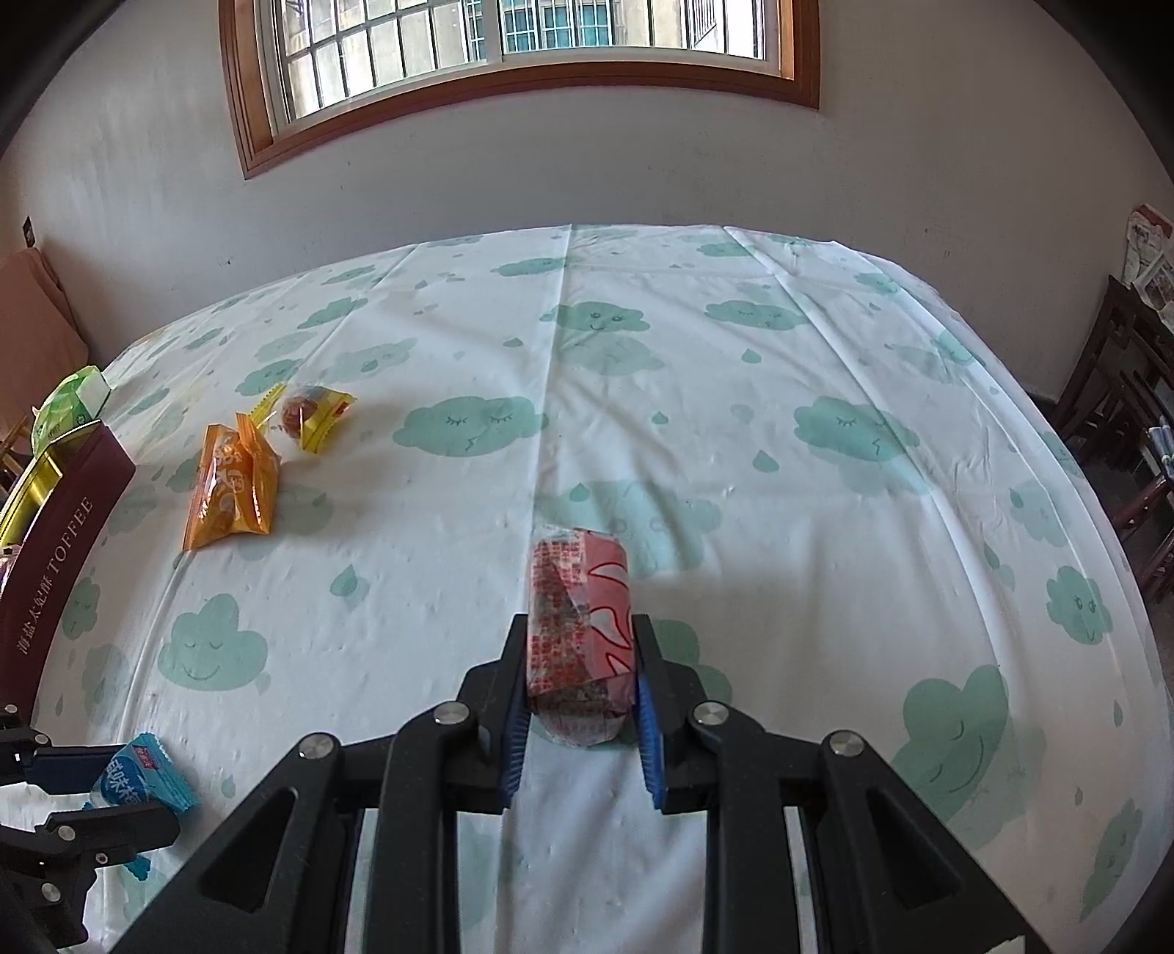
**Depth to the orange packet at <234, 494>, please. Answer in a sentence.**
Along the camera's viewing axis, the orange packet at <234, 494> is 15.1 cm out.

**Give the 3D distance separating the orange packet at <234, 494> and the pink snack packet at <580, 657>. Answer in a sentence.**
In the real scene, the orange packet at <234, 494> and the pink snack packet at <580, 657> are separated by 16.2 cm, point to point.

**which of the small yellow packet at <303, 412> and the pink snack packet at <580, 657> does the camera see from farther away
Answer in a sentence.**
Comparing how far the small yellow packet at <303, 412> and the pink snack packet at <580, 657> are from the camera, the farther is the small yellow packet.

